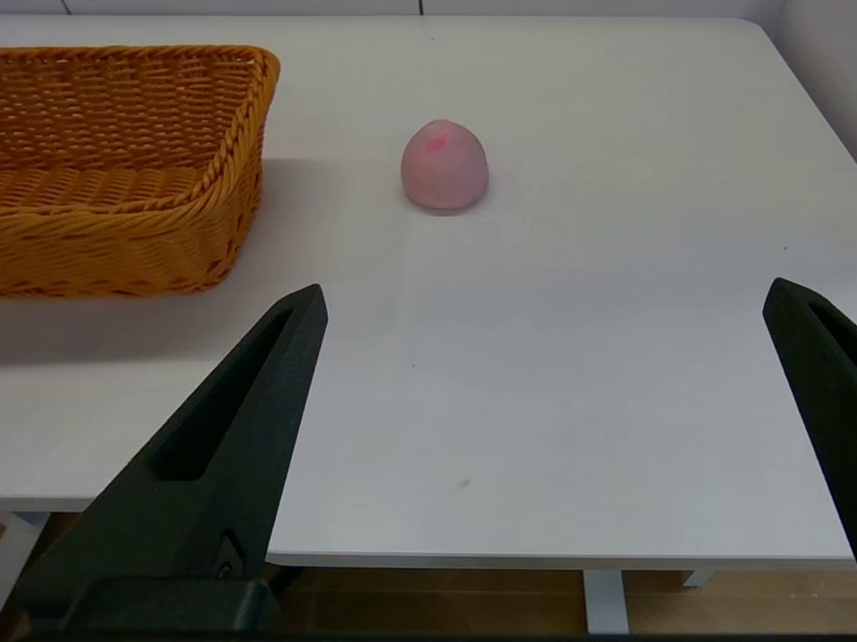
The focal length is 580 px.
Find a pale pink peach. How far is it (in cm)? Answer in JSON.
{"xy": [445, 165], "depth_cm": 38.2}
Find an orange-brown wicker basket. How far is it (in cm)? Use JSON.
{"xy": [79, 169], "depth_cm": 44.1}
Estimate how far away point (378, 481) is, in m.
0.273
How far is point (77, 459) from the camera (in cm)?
28.5
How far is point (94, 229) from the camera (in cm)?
29.4
